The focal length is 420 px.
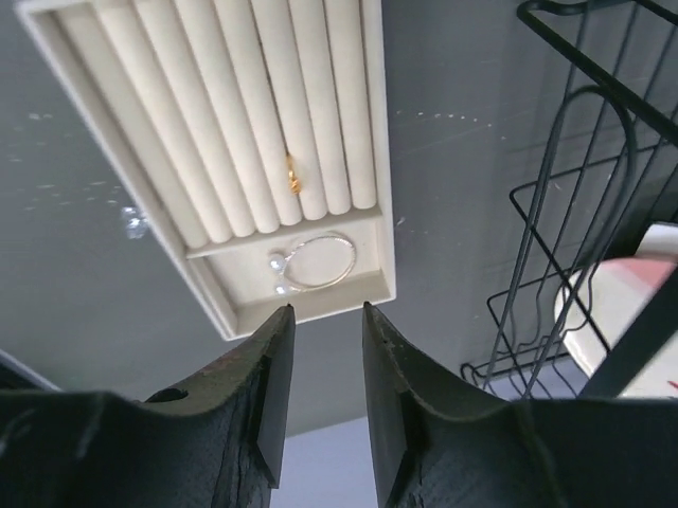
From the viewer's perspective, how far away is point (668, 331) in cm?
14.3

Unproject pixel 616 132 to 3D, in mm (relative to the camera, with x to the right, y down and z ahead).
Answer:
(186, -84, 275)

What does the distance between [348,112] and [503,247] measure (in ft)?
0.649

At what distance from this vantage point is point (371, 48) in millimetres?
187

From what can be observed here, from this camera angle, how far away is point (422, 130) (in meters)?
0.250

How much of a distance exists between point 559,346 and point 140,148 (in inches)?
18.27

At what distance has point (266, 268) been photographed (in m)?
0.299

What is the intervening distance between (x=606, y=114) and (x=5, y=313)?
425 millimetres

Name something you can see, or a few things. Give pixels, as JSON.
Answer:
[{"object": "thin silver hoop", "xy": [316, 262]}]

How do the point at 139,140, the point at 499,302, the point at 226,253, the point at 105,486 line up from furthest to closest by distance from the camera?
the point at 499,302 > the point at 226,253 > the point at 139,140 > the point at 105,486

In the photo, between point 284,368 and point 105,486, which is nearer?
point 105,486

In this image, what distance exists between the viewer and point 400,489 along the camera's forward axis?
0.070 m

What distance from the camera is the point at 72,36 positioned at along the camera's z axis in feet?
0.541

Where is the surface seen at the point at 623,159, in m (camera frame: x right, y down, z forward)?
(0.203, -0.070, 0.292)

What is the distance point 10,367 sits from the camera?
1.072ft

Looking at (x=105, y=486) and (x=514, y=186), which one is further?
(x=514, y=186)

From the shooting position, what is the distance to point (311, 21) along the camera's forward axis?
0.593ft

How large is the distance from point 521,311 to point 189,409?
42.2 cm
